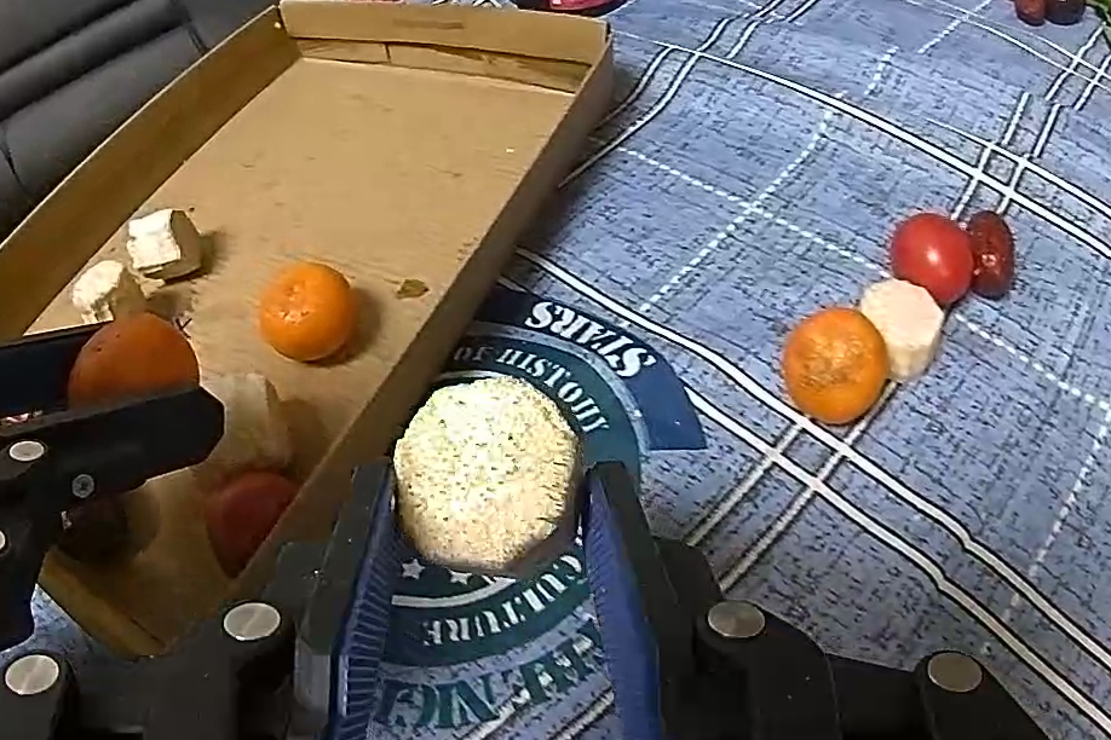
### Camera distance of the white chunk at (x=487, y=469)?
4.4 inches.

### The white chunk at (x=487, y=469) — how wide is it in reality?
1.2 inches.

### Tell me the distance between the camera and the tablecloth at (x=1072, y=544).
6.1 inches.

### What's the length of the vector from the tablecloth at (x=1072, y=544) to the white chunk at (x=487, y=469)?
7.0 inches.

